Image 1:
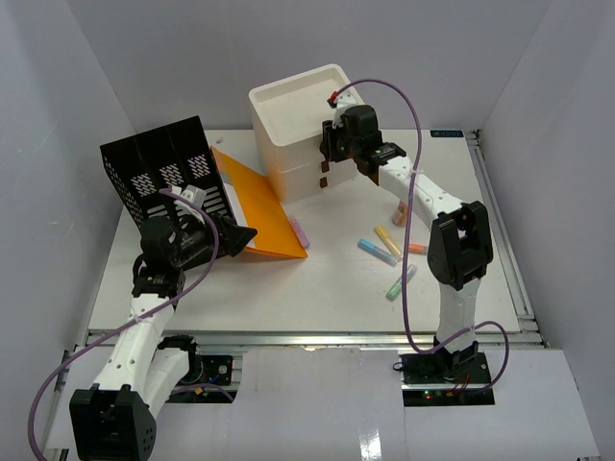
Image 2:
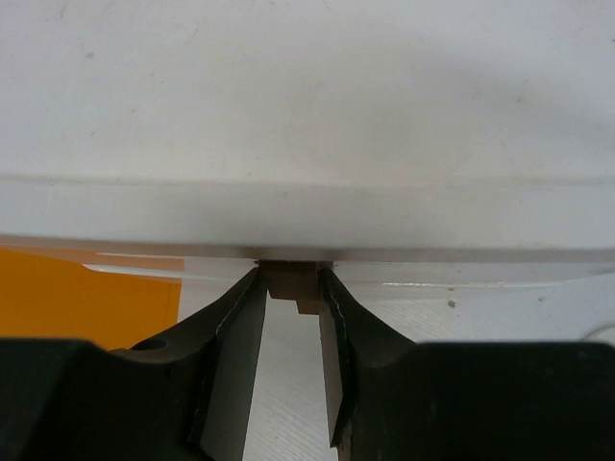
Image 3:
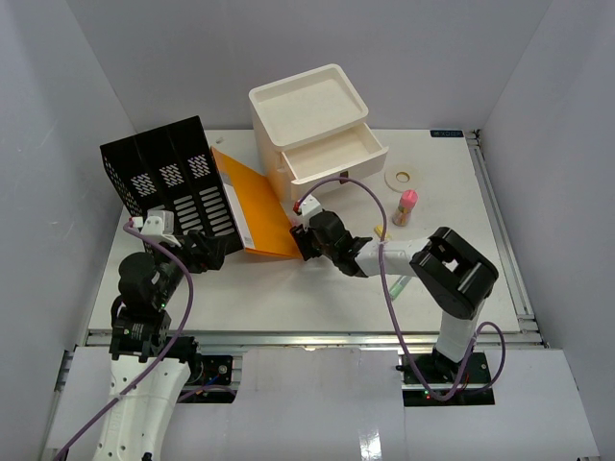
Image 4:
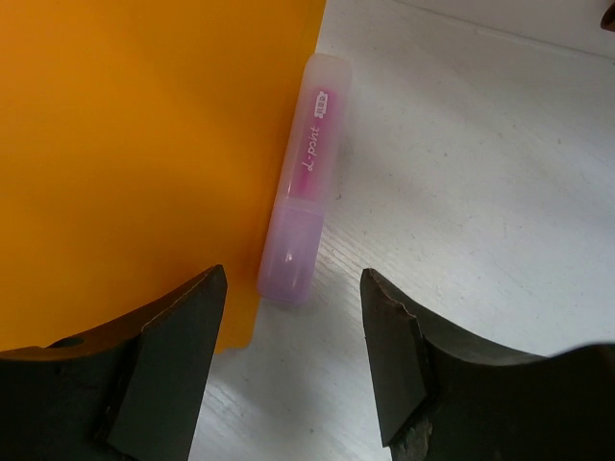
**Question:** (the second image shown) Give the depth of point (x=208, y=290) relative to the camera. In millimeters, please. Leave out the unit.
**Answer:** 347

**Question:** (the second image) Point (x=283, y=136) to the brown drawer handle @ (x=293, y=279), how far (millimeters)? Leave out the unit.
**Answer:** 62

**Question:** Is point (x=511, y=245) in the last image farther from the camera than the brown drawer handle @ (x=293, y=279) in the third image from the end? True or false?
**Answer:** true

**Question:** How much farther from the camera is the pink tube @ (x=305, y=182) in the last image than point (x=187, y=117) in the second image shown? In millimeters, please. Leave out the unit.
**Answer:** 59

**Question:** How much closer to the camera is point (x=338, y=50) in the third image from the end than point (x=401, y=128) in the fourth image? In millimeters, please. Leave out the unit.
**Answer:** 80

